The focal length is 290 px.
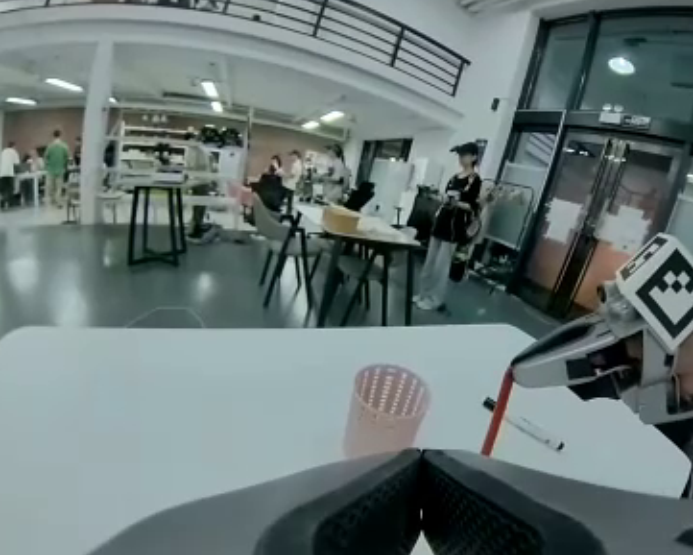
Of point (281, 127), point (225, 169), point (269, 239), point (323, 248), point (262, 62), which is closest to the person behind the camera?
point (269, 239)

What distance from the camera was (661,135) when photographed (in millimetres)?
1862

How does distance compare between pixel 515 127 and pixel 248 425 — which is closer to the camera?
pixel 248 425

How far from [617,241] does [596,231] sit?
30.0 centimetres

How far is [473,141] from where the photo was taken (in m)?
4.333

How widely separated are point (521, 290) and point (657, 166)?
2448 millimetres

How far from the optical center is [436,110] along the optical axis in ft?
14.830

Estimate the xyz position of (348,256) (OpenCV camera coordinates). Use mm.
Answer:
(12, -169, 2339)

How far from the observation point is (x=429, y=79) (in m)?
4.494

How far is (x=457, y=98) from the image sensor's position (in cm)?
468.1

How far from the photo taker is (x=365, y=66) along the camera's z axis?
3.887 m

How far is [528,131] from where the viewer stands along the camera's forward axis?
3.710 m

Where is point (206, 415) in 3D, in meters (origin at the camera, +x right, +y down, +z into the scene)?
(-0.181, 0.166, 0.337)

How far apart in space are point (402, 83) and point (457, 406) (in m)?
4.970

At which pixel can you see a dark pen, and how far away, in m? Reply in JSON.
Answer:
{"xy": [532, 431], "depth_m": 0.347}

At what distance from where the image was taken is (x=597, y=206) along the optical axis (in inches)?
105.05

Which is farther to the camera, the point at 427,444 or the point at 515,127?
the point at 515,127

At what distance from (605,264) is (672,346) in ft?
12.175
